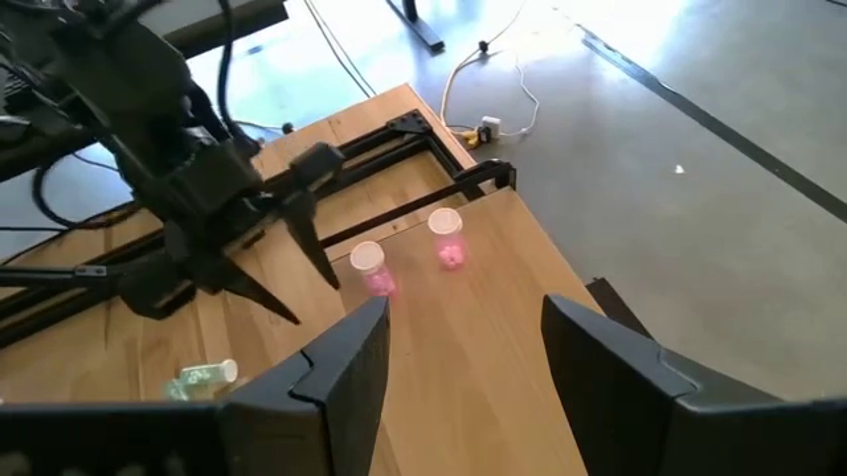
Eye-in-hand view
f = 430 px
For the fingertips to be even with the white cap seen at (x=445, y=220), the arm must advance 24cm.
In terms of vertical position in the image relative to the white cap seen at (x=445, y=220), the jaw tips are further down.
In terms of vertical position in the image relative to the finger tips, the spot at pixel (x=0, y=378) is further down.
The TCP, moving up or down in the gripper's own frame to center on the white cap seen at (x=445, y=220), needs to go 5cm down.
